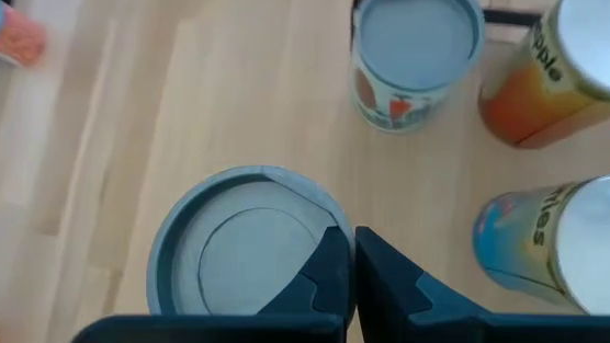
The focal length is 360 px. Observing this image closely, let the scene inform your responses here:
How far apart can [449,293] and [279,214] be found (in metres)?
0.064

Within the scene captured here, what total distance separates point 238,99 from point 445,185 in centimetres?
27.8

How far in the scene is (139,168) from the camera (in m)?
0.436

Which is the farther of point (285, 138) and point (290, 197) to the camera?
point (285, 138)

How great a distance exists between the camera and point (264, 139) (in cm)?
42.5

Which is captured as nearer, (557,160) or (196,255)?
(196,255)

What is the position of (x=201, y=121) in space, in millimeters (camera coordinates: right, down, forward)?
(-126, -61, 437)

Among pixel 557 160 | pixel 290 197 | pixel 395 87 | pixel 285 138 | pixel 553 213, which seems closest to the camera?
pixel 290 197

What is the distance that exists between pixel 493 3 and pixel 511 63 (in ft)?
0.898

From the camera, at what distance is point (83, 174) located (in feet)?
1.450

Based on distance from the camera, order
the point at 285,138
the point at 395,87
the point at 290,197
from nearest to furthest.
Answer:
the point at 290,197 → the point at 395,87 → the point at 285,138

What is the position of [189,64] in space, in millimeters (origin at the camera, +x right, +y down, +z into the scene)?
(-145, -135, 451)

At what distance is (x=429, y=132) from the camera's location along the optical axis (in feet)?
0.842

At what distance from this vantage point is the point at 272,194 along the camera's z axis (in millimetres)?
119

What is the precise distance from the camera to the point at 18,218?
0.442 meters

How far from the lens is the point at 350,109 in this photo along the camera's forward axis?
0.267 m

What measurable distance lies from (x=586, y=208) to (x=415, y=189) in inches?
4.42

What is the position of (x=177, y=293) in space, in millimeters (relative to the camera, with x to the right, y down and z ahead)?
(-43, 41, 117)

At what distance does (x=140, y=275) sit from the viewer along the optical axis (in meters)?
0.414

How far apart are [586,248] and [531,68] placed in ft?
0.316

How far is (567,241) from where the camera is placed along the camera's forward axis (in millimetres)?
144

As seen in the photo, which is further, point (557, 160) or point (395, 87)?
point (557, 160)

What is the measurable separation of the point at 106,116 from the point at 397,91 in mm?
399
